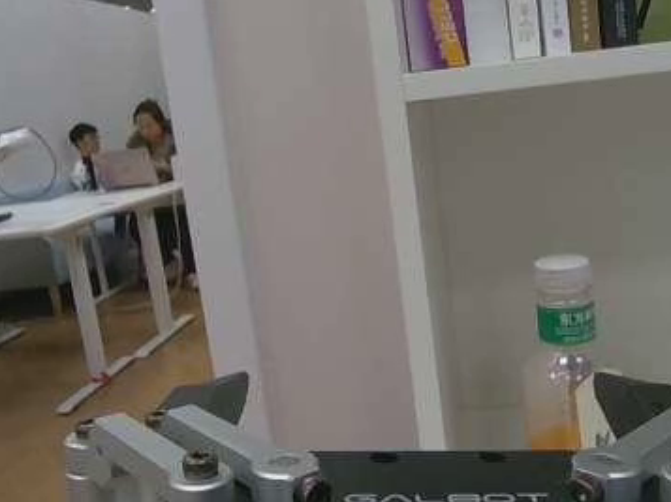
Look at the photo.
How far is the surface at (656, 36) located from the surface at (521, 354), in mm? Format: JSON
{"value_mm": 343}
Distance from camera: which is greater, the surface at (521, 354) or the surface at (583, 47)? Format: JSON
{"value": "surface at (521, 354)"}
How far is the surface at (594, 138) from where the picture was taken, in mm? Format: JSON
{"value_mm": 688}
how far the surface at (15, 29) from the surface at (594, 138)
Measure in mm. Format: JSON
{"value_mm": 5249}
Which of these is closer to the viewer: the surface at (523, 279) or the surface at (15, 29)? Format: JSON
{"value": "surface at (523, 279)"}
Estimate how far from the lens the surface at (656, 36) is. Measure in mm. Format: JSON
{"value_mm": 549}
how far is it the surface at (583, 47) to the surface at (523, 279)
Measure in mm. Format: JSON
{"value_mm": 290}
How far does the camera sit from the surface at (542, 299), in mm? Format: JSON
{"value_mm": 517}
